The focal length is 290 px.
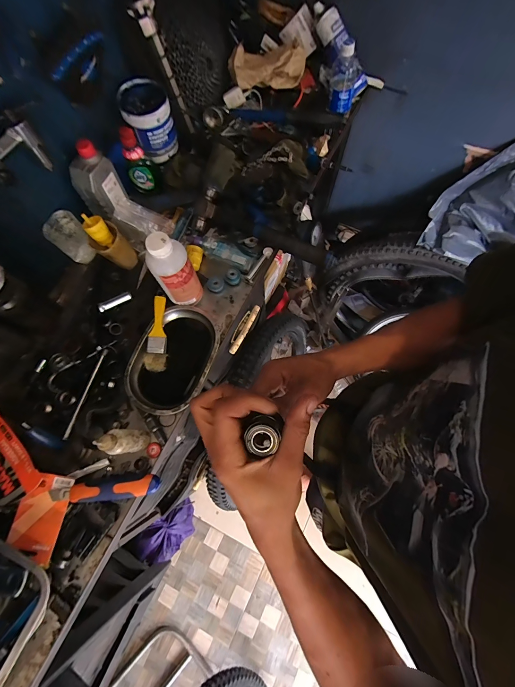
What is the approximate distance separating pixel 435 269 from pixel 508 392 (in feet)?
3.24

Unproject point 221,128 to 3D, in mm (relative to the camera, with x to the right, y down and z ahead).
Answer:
(-88, -530, 720)

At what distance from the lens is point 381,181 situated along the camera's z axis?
104.8 cm

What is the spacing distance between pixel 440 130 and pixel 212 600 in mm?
1839

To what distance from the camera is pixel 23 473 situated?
1.597ft

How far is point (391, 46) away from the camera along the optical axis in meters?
0.72

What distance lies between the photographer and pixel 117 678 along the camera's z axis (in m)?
1.12

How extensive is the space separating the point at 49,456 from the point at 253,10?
1121 millimetres

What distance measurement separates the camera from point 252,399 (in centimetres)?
23.4

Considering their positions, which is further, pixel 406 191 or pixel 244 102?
pixel 406 191

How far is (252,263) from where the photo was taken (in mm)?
649

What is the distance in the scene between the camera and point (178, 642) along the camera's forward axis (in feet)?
3.71

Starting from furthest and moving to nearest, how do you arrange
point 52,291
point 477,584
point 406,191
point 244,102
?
point 406,191, point 244,102, point 52,291, point 477,584

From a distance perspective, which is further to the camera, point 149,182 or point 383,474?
point 149,182

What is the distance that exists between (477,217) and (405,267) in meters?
0.26

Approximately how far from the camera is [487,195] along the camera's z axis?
883 mm

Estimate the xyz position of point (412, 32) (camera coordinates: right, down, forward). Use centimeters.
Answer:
(35.1, -70.3, 65.9)

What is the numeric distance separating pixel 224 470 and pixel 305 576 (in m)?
0.13

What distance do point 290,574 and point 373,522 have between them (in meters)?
0.11

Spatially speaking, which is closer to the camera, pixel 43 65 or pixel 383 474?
pixel 383 474

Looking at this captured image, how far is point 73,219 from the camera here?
2.029 feet

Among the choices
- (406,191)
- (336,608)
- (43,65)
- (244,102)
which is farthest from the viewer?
(406,191)

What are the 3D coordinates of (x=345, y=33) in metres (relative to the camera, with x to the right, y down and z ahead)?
(0.209, -0.739, 0.695)
